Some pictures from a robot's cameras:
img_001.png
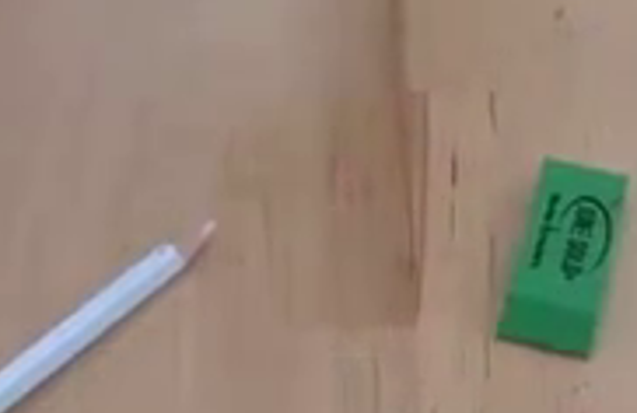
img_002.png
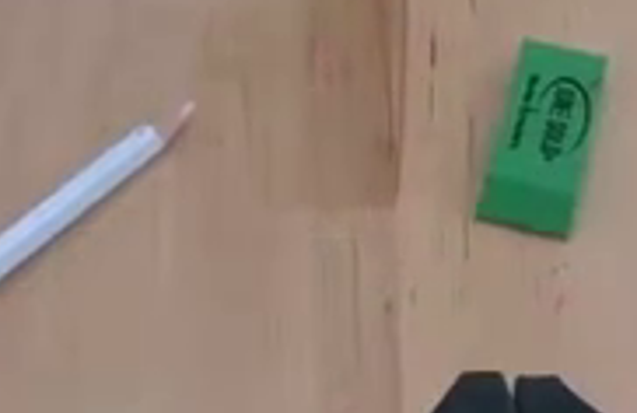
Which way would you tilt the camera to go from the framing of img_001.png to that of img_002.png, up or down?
down

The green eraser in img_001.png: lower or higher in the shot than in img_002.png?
lower

